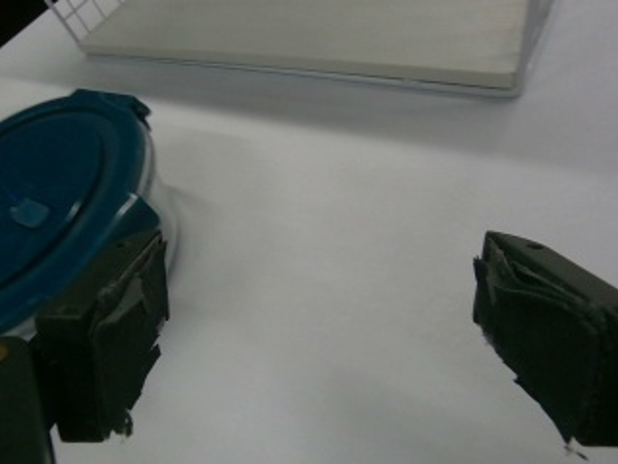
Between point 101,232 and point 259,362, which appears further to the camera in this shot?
point 259,362

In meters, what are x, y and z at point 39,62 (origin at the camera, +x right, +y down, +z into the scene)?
(-0.283, -0.178, 0.421)

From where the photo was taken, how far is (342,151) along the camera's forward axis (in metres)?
0.239

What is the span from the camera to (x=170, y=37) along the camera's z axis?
0.344 meters

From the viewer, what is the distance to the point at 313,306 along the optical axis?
0.624ft

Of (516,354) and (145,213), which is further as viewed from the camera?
(145,213)

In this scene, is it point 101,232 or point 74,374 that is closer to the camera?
point 74,374

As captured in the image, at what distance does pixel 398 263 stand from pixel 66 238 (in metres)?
0.140

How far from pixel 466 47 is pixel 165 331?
0.736ft

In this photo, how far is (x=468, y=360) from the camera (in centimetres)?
16.3

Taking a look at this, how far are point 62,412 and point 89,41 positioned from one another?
416 mm

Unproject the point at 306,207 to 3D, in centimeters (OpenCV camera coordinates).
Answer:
(-0.2, -1.3, 22.3)

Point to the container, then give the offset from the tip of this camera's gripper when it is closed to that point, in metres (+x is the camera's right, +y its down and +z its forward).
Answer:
[0, 221], offset (-0.136, -0.013, 0.060)

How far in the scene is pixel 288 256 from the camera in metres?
0.208

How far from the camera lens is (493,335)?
0.093m

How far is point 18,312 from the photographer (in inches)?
5.66

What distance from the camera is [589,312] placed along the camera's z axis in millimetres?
69

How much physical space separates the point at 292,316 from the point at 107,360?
0.415 feet
